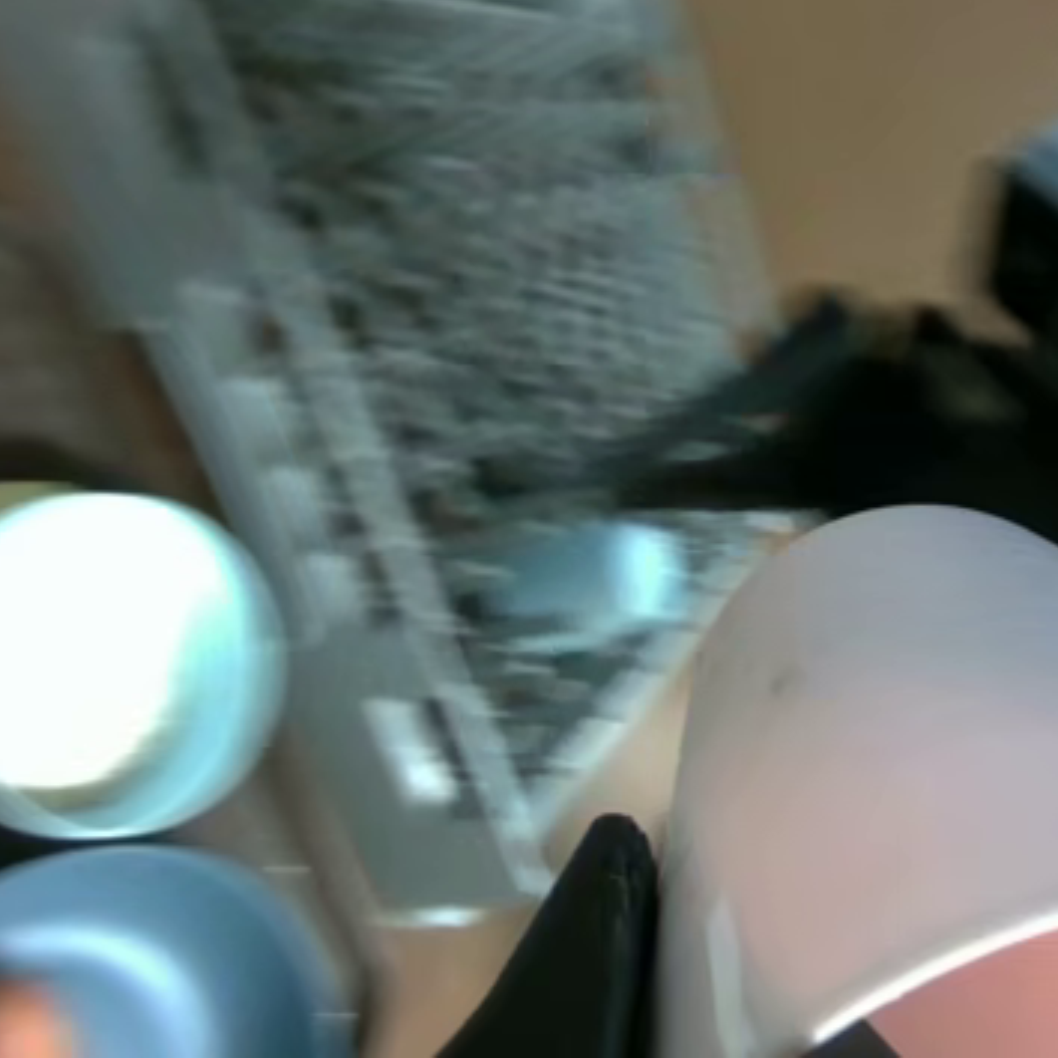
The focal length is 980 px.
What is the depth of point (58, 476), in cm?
37.7
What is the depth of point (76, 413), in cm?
38.7
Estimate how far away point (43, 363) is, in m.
0.378
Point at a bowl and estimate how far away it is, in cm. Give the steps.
Location: (91, 629)
Edges: (91, 494), (91, 838)
Size in the image = 838 - 494 = 344 px
Actual size ~ 11.9 cm
Depth = focal length * actual size / size in the image = 980 * 11.9 / 344 = 33.9 cm
